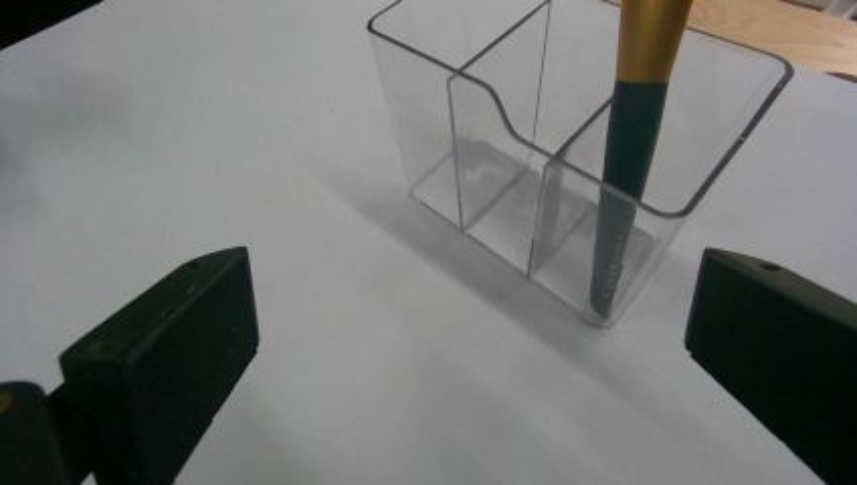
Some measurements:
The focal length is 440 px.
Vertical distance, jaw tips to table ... 9.4 cm.
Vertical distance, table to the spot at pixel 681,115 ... 7.0 cm.
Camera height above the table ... 19.2 cm.
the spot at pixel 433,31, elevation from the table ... 8.2 cm.
